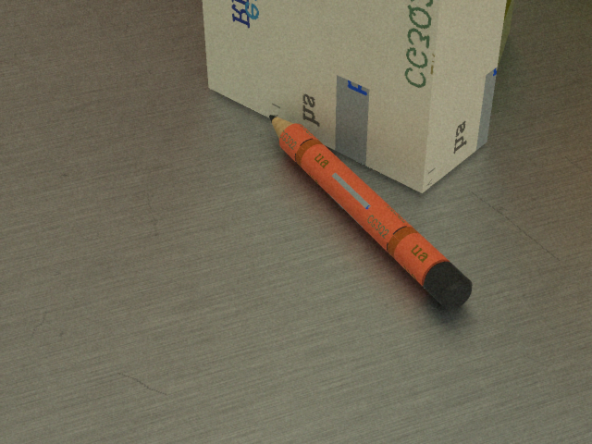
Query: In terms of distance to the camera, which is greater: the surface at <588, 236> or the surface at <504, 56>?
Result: the surface at <504, 56>
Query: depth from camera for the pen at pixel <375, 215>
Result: 29.9 cm
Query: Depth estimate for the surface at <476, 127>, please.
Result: 33.2 cm
